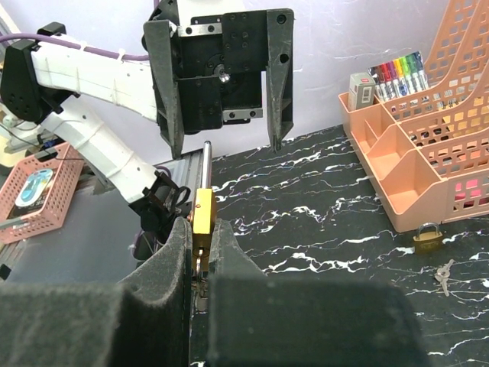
Question: How much jaw opening does the small brass padlock require in centimeters? Tell me briefly.
Answer: The small brass padlock is roughly 3.8 centimeters across.

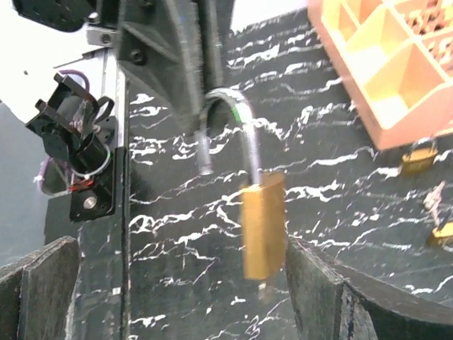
Question: How much jaw opening does the small padlock at column 418, row 159 require in centimeters? Tell me briefly.
Answer: The small padlock at column 418, row 159 is roughly 3.6 centimeters across.

